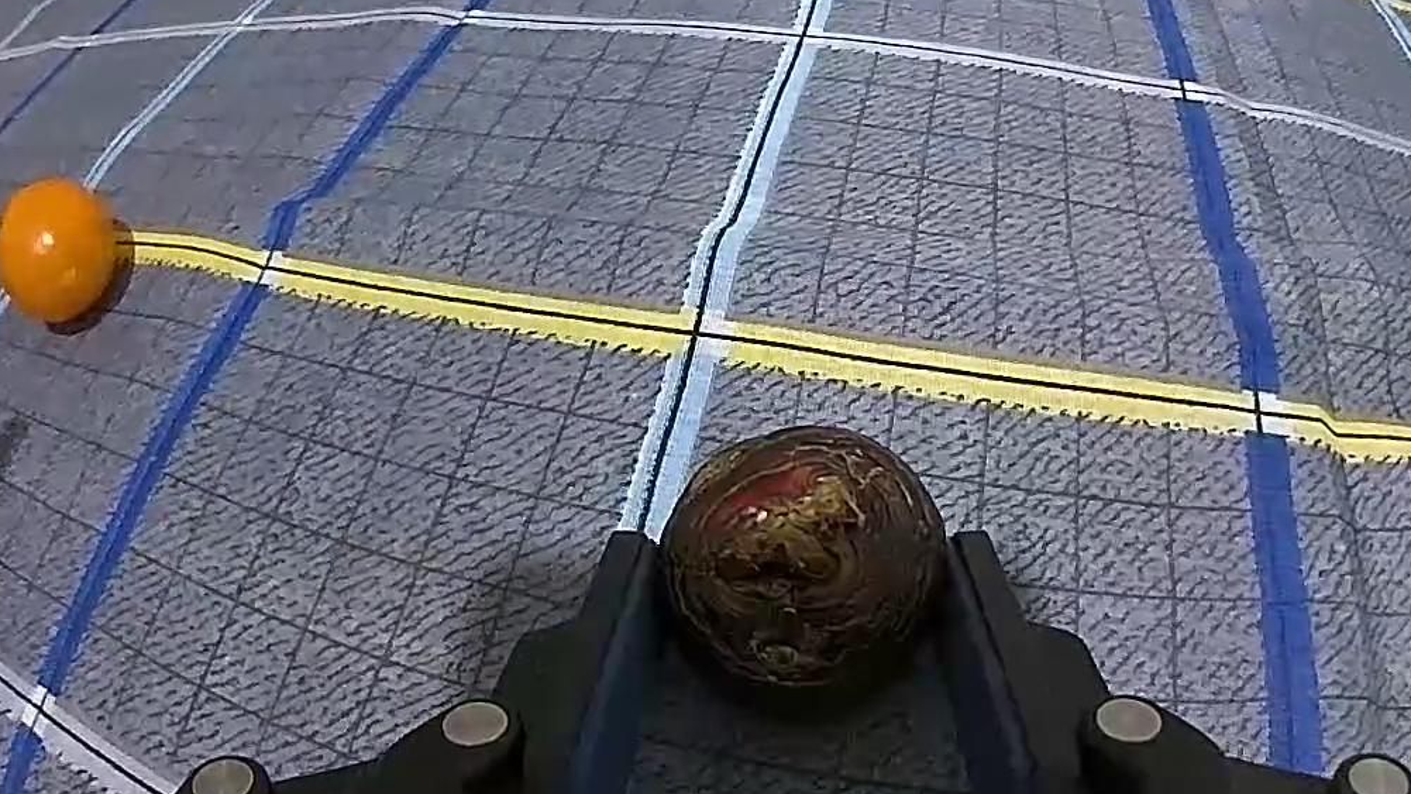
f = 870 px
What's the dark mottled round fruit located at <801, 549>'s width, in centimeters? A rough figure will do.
It measures about 4 centimeters.

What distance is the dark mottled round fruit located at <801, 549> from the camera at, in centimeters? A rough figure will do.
Somewhere near 10 centimeters.

